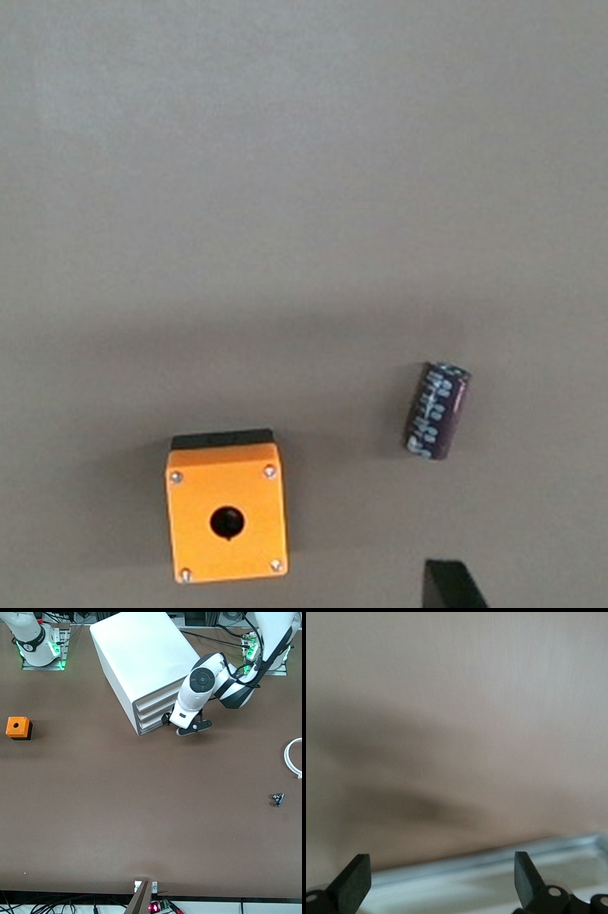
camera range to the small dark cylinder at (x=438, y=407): 55.1 centimetres
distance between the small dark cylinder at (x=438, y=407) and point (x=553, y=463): 10.8 centimetres
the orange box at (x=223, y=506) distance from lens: 51.7 centimetres
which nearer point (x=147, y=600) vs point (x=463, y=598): Point (x=463, y=598)
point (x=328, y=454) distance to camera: 57.5 centimetres
